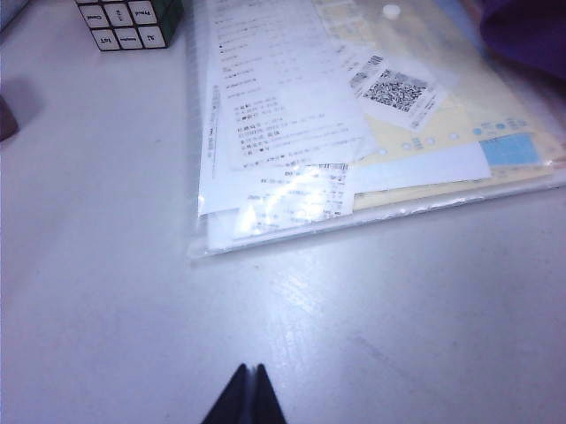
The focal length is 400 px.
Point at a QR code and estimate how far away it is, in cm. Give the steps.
Location: (395, 90)
Endpoints: (375, 82), (419, 98)
Span in pixels = sqrt((419 - 375)**2 + (98 - 82)**2) = 47 px
True span ~ 2.8 cm
Depth = focal length * true span / span in pixels = 400 * 2.8 / 47 = 23.8 cm
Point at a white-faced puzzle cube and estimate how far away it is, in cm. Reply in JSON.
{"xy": [126, 24], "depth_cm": 30.0}
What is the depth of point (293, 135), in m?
0.229
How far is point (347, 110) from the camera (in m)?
0.235
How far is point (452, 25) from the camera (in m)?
0.275
